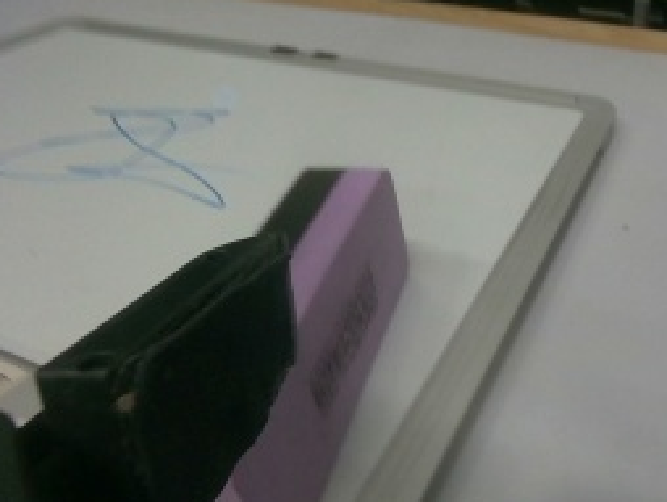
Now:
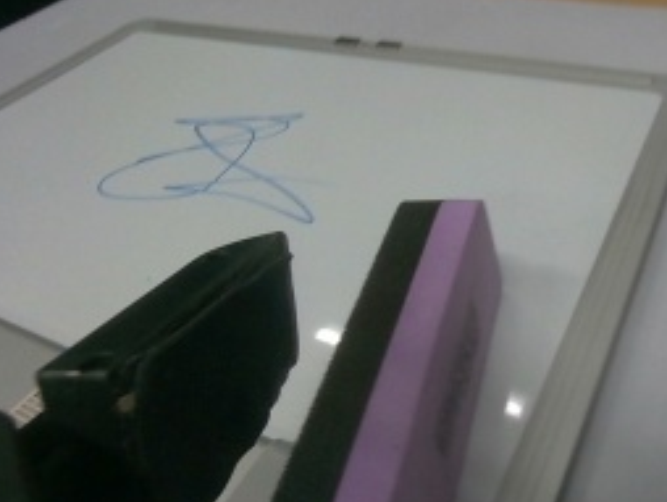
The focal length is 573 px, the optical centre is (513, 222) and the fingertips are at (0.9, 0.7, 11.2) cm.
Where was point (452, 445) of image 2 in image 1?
[335, 398]
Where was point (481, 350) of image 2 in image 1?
[379, 320]
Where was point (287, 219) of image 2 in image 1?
[198, 203]
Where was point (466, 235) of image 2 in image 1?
[366, 198]
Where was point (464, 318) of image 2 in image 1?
[358, 278]
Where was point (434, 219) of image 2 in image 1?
[335, 184]
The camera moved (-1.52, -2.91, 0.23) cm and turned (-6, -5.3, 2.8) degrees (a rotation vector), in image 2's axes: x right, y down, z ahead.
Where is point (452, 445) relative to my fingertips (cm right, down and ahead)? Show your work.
Match in image 1: (335, 398)
Lens distortion: small
Corrected for the turn = (335, 398) rotated by (6, 5.3, -2.8) degrees = (402, 338)
Shift in y = 338 - 445 = -107 px
Pixels from centre = 338 - 222 = 116 px
Depth = (focal length * move down - pixels from centre * move ahead) / shift = (573 * (-2.91) - 116 * 0.23) / (-107) = (-1667.43 - 26.68) / (-107) = -1694.11 / (-107) = 15.8 cm
Right of the camera = (x - centre x) * depth / focal length = (452 - 513) * 15.8 / 573 = -1.7 cm
Down from the camera = (y - centre y) * depth / focal length = (445 - 222) * 15.8 / 573 = 6.1 cm
Offset = (right, down, depth) - fingertips = (-1.7, 6.1, 15.8) - (0.9, 0.7, 11.2) = (-2.6, 5.4, 4.6) cm
If I closed now, would that point be between the fingertips? no
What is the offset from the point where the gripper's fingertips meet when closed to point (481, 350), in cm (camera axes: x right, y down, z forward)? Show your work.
Match in image 1: (379, 320)
Lens distortion: small
Corrected for the turn = (379, 320) rotated by (6, 5.3, -2.8) degrees = (439, 263)
Shift in y = 263 - 350 = -87 px
Pixels from centre = 263 - 222 = 41 px
Depth = (focal length * move down - pixels from centre * move ahead) / shift = (573 * (-2.91) - 41 * 0.23) / (-87) = (-1667.43 - 9.43) / (-87) = -1676.86 / (-87) = 19.3 cm
Right of the camera = (x - centre x) * depth / focal length = (481 - 513) * 19.3 / 573 = -1.1 cm
Down from the camera = (y - centre y) * depth / focal length = (350 - 222) * 19.3 / 573 = 4.3 cm
Offset = (right, down, depth) - fingertips = (-1.1, 4.3, 19.3) - (0.9, 0.7, 11.2) = (-2.0, 3.6, 8.1) cm
If I closed now, would that point be between the fingertips? no
